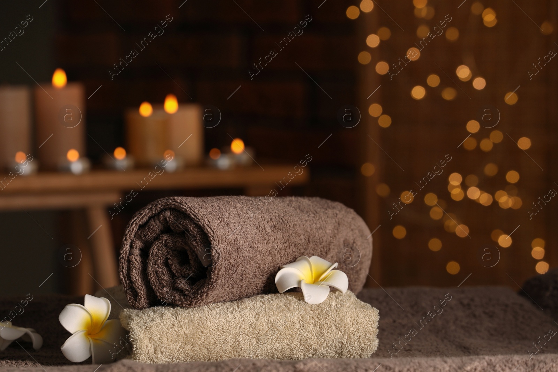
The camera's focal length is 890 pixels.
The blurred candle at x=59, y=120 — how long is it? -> 6.8 inches
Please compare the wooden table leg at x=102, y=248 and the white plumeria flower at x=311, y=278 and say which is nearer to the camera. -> the white plumeria flower
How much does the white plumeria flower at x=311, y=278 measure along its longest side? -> 2.9 inches
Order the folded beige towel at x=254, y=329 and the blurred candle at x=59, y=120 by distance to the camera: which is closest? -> the folded beige towel
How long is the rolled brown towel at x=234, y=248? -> 9.5 inches
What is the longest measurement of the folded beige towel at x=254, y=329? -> 9.2 inches
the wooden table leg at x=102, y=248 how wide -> 1.6 inches
